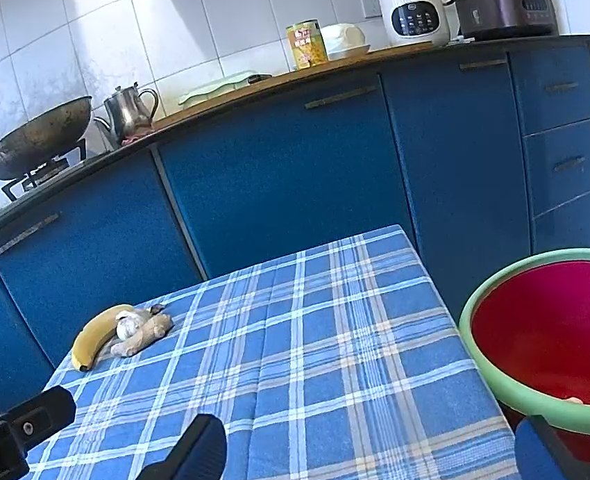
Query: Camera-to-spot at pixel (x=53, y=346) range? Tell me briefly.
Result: Roughly 750 millimeters from the viewpoint.
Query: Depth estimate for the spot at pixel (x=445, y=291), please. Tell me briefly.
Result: About 1031 millimeters.
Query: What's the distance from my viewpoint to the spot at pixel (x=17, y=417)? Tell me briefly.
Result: Maybe 138 millimeters.
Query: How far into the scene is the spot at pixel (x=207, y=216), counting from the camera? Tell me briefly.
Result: Maybe 799 millimeters.
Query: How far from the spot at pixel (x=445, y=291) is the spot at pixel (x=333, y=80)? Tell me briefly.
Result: Roughly 592 millimeters.
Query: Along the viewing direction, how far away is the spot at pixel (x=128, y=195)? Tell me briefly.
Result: Roughly 744 millimeters.
